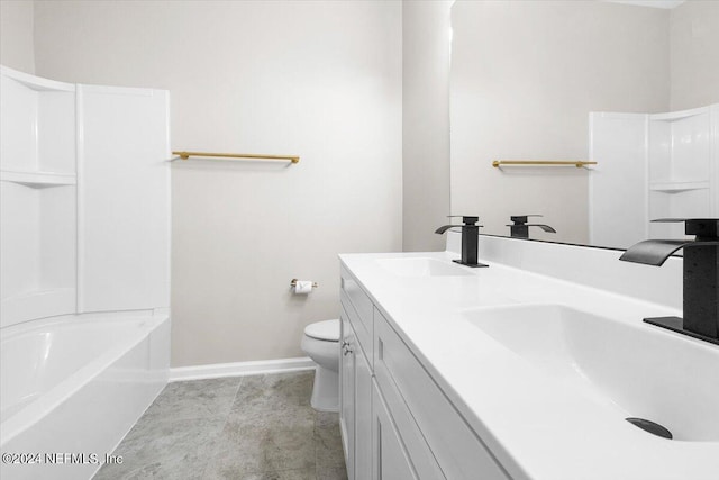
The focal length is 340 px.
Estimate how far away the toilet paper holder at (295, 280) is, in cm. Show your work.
Opposite edges: (290, 283), (317, 283)
Physical span ≈ 18.4 cm
Span in the image = 317 - 290 = 27 px
Depth = focal length × physical span / span in the image = 340 × 18.4 / 27 = 231.7 cm
